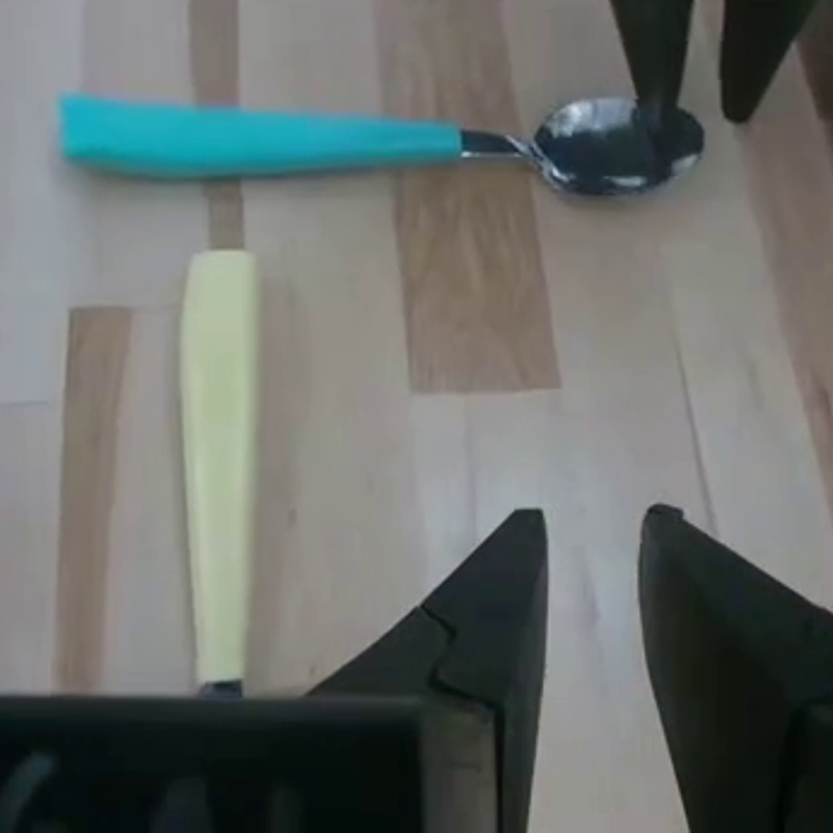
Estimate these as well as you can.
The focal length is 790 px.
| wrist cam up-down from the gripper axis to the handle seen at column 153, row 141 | up 4.8 cm |
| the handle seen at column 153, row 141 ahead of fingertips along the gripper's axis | 12.8 cm |
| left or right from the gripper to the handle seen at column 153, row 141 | left |
